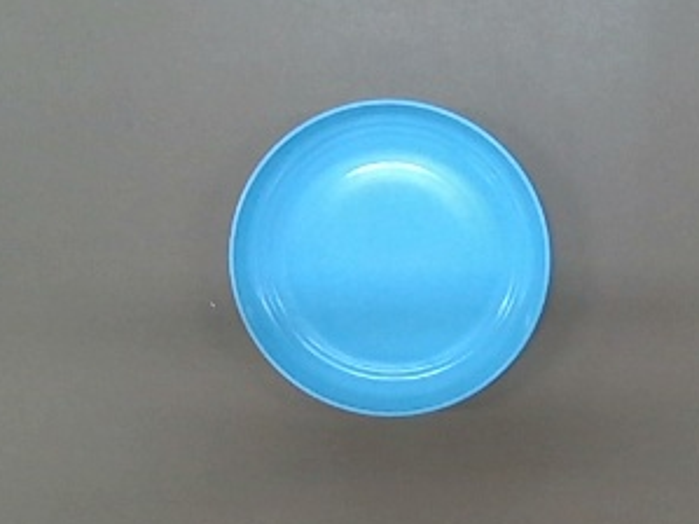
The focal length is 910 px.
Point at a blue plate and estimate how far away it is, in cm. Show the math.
Position in the image: (389, 239)
Endpoints: (230, 258), (548, 258)
Span in the image = 548 - 230 = 318 px
Real span: about 19.5 cm
Distance = focal length * real span / span in the image = 910 * 19.5 / 318 = 55.8 cm
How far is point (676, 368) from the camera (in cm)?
59.1
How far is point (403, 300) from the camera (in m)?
0.578
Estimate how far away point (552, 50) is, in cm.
55.9
